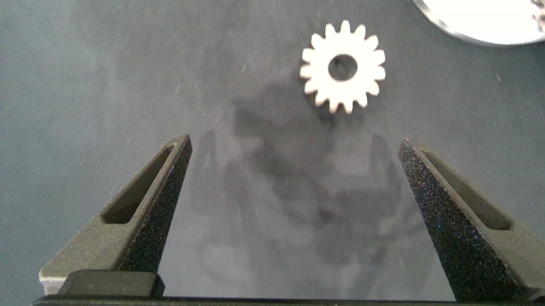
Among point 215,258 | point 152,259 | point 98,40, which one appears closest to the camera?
point 152,259

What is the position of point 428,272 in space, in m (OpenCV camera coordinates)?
(0.103, 0.079, 0.181)

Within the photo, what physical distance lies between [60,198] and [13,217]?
0.033 meters

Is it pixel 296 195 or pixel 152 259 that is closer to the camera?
pixel 152 259

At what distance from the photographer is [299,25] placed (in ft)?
0.503

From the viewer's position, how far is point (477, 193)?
90 millimetres

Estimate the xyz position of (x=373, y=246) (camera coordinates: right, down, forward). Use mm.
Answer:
(65, 61, 178)

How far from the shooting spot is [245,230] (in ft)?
0.577

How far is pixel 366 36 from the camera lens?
0.154 meters

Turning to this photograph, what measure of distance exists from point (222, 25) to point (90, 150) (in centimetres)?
10.9

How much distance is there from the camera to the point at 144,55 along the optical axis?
6.14 inches

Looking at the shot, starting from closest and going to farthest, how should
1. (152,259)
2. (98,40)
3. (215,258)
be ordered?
(152,259) < (98,40) < (215,258)

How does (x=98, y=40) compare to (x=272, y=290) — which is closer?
(x=98, y=40)

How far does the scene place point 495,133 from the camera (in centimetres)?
16.3

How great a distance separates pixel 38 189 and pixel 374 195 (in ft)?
0.684

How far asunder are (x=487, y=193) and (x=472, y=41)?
3.65 inches

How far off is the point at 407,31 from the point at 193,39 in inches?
4.71

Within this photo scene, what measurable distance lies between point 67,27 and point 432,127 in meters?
0.217

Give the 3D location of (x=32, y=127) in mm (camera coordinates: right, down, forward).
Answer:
(-143, -15, 163)

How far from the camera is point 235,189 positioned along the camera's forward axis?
0.171 metres

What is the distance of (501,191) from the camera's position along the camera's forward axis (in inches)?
6.71

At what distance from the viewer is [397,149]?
0.546 feet

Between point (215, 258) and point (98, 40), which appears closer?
point (98, 40)
